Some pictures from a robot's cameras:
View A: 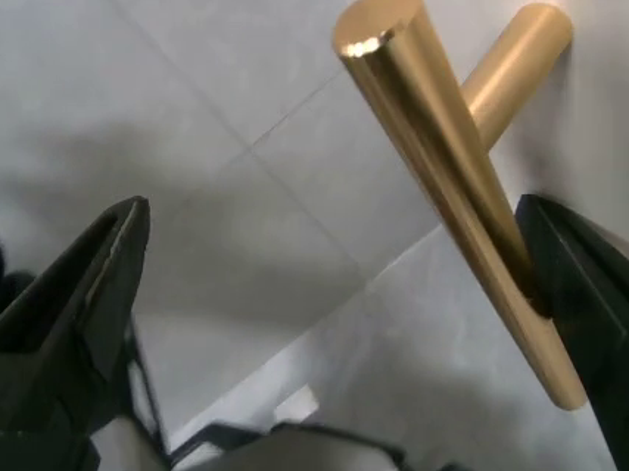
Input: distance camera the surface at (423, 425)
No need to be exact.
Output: Around 71 cm
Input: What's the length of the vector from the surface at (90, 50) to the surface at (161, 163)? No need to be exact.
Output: Around 17 cm
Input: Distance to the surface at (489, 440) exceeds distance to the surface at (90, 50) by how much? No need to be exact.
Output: Around 12 cm
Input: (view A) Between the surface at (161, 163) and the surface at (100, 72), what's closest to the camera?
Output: The surface at (100, 72)
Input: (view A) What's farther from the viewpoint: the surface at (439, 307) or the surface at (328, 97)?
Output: The surface at (439, 307)
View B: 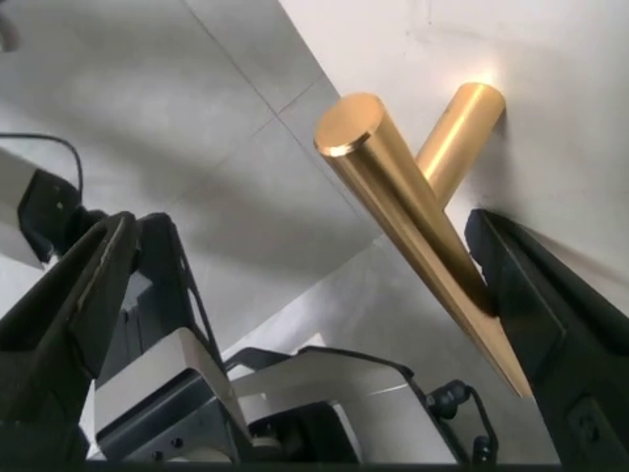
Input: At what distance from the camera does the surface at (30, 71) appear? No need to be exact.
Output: Around 53 cm
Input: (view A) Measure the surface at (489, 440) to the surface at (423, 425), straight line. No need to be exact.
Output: Around 10 cm
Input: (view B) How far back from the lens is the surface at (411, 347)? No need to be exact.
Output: Around 75 cm
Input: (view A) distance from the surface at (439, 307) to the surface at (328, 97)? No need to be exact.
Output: Around 38 cm
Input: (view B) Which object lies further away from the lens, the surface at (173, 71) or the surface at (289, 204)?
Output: The surface at (289, 204)
